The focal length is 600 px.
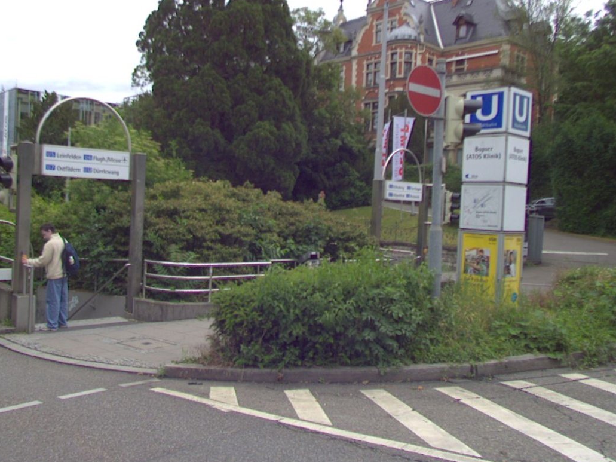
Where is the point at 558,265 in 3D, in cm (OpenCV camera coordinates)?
(542, 71, 1370)

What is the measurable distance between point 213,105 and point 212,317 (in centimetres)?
2537

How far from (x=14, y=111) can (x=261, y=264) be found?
63.2 meters

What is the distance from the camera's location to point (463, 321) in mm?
7345

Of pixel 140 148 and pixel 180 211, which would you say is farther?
pixel 140 148

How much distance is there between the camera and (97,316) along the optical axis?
1209cm

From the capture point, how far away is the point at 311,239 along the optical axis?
45.8 ft

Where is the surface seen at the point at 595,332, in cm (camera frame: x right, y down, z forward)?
(340, 117, 753)

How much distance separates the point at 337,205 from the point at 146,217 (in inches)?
1268

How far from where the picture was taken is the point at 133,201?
1196 cm

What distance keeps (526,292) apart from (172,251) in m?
6.32

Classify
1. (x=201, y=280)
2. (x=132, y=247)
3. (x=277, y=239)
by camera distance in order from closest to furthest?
(x=201, y=280), (x=132, y=247), (x=277, y=239)

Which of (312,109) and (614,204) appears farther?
(312,109)

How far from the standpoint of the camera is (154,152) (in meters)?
13.6

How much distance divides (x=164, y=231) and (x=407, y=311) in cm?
630

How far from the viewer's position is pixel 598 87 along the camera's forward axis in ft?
157

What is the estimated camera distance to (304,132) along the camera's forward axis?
122ft

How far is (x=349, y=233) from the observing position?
14.4 metres

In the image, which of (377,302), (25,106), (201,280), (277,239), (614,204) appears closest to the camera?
(377,302)

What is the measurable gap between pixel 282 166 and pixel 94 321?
2546 cm

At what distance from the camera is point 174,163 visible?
49.1 feet

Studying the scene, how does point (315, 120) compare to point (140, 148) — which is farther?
point (315, 120)

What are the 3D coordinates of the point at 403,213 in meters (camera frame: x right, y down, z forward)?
(6.21, -1.14, 40.46)
